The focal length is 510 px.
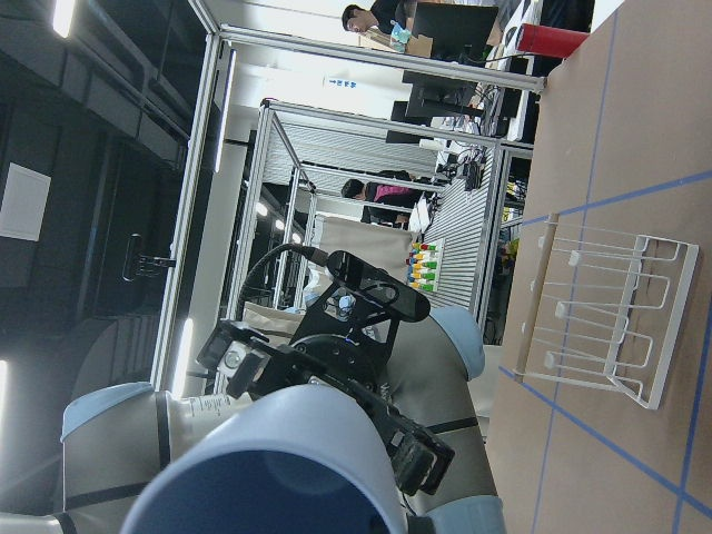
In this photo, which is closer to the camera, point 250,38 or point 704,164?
point 704,164

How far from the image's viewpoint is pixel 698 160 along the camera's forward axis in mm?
683

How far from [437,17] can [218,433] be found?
7.090 feet

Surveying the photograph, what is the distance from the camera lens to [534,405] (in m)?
1.111

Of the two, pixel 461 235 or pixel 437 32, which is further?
pixel 461 235

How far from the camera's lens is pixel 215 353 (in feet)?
0.925

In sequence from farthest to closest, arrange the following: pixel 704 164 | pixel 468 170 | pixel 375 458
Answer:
pixel 468 170
pixel 704 164
pixel 375 458

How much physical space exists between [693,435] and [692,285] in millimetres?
186

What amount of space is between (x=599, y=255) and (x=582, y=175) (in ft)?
0.899

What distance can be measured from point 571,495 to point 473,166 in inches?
60.95

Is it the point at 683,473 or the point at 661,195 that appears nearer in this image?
the point at 683,473

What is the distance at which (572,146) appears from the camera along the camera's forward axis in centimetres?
113.8

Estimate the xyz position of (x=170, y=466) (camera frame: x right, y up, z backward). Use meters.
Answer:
(-0.049, -0.053, -0.135)

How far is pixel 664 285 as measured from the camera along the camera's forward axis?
714mm

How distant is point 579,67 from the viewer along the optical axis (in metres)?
1.176

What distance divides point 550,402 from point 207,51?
1.205 m

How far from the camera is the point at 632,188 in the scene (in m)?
0.848

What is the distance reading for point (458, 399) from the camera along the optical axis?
0.457 m

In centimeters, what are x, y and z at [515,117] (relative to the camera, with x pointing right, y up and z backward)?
(61.9, 57.5, -199.5)

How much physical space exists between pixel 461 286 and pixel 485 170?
487 millimetres

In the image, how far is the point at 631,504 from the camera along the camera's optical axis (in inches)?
27.97

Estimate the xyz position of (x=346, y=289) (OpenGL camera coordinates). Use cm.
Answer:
(-0.8, -2.0, -40.8)

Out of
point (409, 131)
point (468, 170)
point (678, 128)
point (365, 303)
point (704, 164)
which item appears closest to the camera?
point (365, 303)
